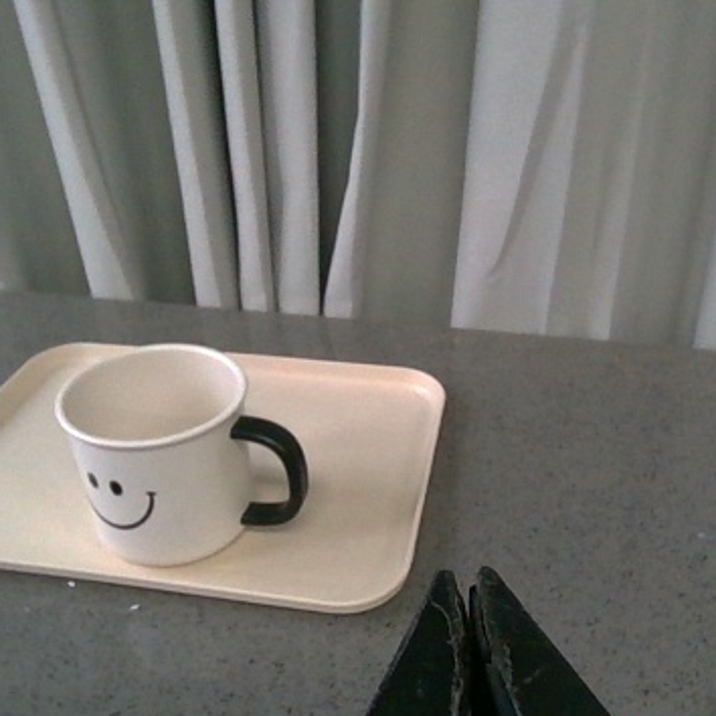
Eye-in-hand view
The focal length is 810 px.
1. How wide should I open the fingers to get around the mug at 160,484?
Width-wise, the mug at 160,484 comes in at 0.10 metres.
